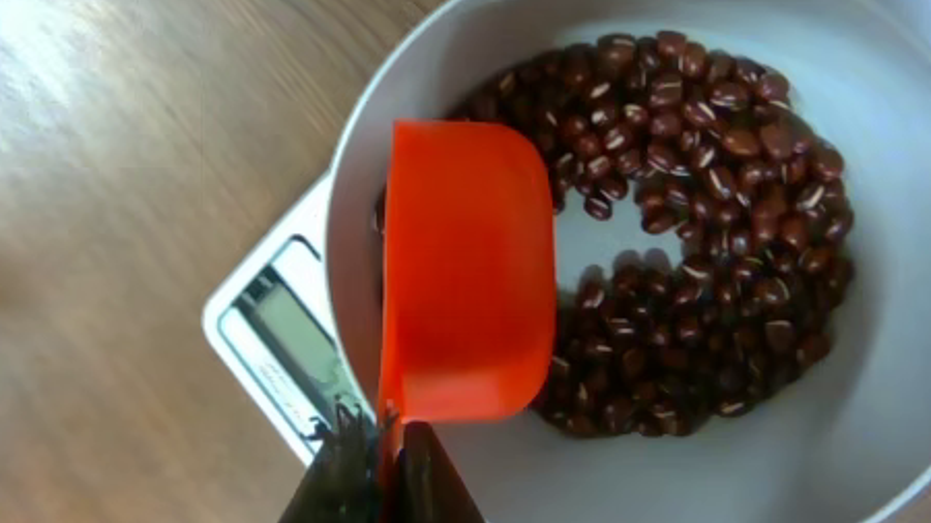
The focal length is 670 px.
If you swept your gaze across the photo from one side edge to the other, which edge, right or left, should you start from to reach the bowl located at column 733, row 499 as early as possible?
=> right
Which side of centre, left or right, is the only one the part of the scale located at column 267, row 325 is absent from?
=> right
